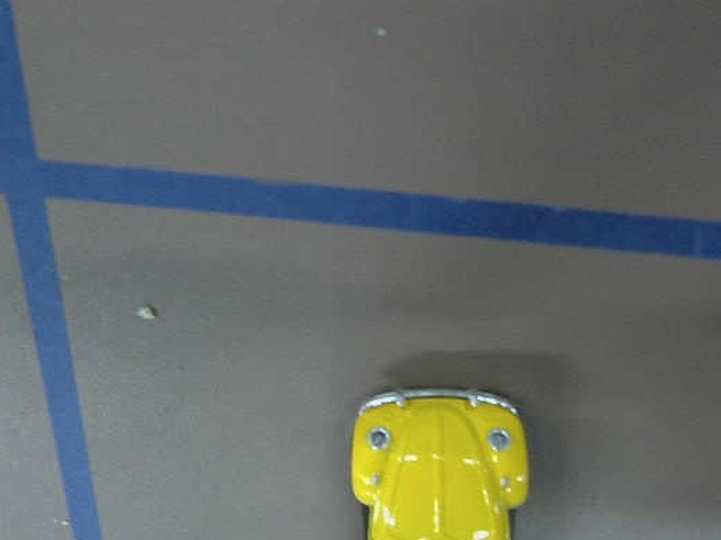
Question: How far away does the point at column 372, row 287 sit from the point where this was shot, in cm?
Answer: approximately 17.1 centimetres

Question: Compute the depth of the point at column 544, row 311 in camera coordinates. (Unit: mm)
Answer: approximately 170 millimetres

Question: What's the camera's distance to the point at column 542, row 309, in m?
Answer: approximately 0.170 metres

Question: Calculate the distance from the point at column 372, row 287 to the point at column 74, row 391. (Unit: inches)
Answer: approximately 3.8 inches

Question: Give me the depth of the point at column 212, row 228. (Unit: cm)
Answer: approximately 16.7 centimetres

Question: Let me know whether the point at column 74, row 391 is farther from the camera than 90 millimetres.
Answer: yes

